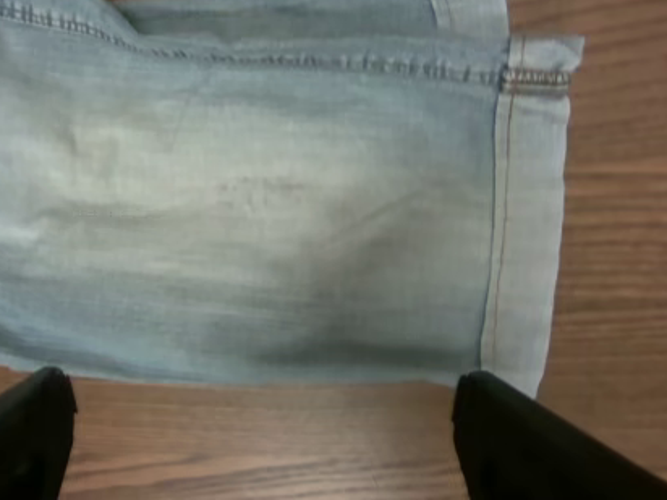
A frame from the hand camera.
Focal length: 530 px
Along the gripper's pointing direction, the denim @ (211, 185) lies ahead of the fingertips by 20.3 centimetres.
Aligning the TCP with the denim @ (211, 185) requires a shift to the left.
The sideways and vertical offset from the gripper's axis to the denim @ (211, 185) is 3.0 centimetres left and 4.1 centimetres down.
